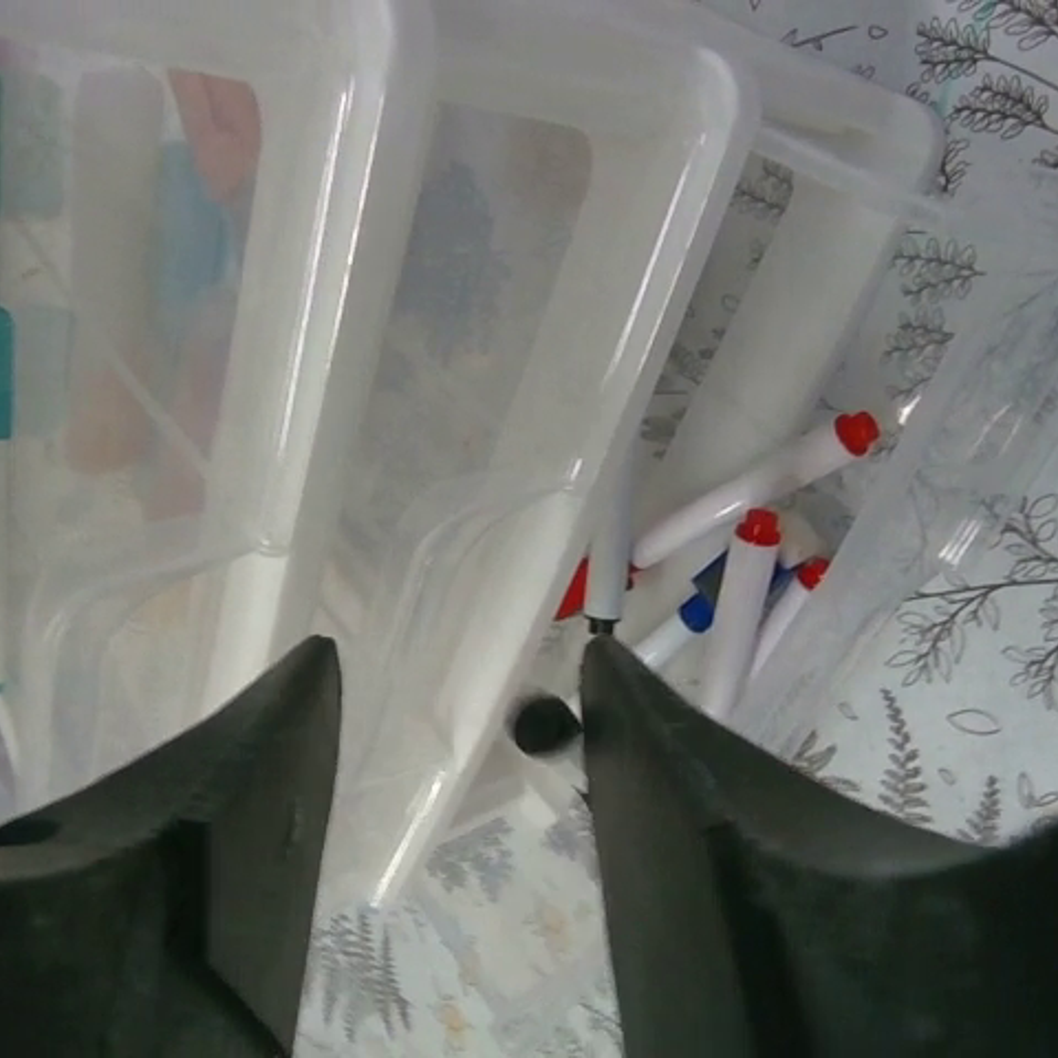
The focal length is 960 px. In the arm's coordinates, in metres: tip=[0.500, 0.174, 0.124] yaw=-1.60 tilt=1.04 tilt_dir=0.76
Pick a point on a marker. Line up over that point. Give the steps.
Marker: pixel (821, 452)
Where the gripper would land: (850, 543)
Error right in the picture ≈ 0.000 m
Error up in the picture ≈ 0.023 m
Picture right, in the arm's axes = (cos(yaw), sin(yaw)) = (cos(-1.60), sin(-1.60)) = (-0.029, -1.000)
Picture up, in the arm's axes = (-sin(yaw), cos(yaw)) = (1.000, -0.029)
Move = error right * picture right + error up * picture up = 0.000 * (-0.029, -1.000) + 0.023 * (1.000, -0.029) = (0.023, -0.001) m
Goal = tip + move = (0.500, 0.174) + (0.023, -0.001) = (0.523, 0.173) m
Length of the move = sqrt(0.023^2 + (-0.001)^2) = 0.023 m
Lined up before moving (within 0.02 m)? 0.023 >= 0.02, so no
